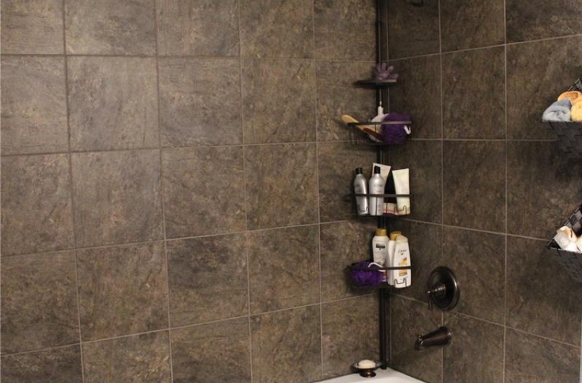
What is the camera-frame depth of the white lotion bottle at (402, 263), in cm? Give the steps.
Edge pixels: (400, 233), (400, 288)
True span across the view ≈ 22.6 cm
Span in the image = 288 - 233 = 55 px
Focal length ≈ 690 px
Depth = focal length × true span / span in the image = 690 × 22.6 / 55 = 283.5 cm
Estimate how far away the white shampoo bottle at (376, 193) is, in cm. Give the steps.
Edge pixels: (376, 164), (376, 215)
True span across the view ≈ 21.1 cm
Span in the image = 215 - 164 = 51 px
Depth = focal length × true span / span in the image = 690 × 21.1 / 51 = 285.5 cm
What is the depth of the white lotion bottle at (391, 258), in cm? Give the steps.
Edge pixels: (395, 231), (388, 283)
True span across the view ≈ 21.8 cm
Span in the image = √((395 - 388)² + (283 - 231)²) = 52 px
Depth = focal length × true span / span in the image = 690 × 21.8 / 52 = 289.3 cm
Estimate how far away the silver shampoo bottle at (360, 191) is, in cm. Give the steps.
Edge pixels: (359, 167), (361, 215)
True span across the view ≈ 20.0 cm
Span in the image = √((361 - 359)² + (215 - 167)²) = 48 px
Depth = focal length × true span / span in the image = 690 × 20.0 / 48 = 287.5 cm
